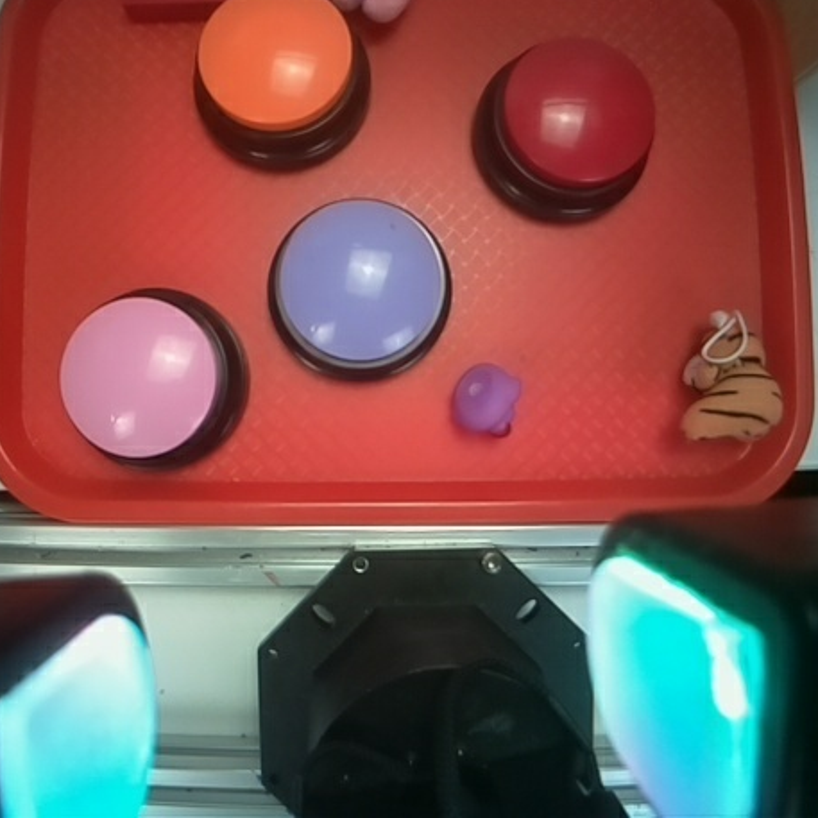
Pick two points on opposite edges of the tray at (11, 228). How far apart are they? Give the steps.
Actual size ~ 23.8 cm
Edge pixels: (393, 27), (393, 523)
Size in the image = 523 - 27 = 496 px
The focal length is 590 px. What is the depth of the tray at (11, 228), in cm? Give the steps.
Depth = focal length * actual size / size in the image = 590 * 23.8 / 496 = 28.3 cm
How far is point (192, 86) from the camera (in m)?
0.28
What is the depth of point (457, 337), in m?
0.28
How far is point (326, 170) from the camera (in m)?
0.28
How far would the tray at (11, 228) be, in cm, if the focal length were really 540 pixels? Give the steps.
Depth = focal length * actual size / size in the image = 540 * 23.8 / 496 = 25.9 cm
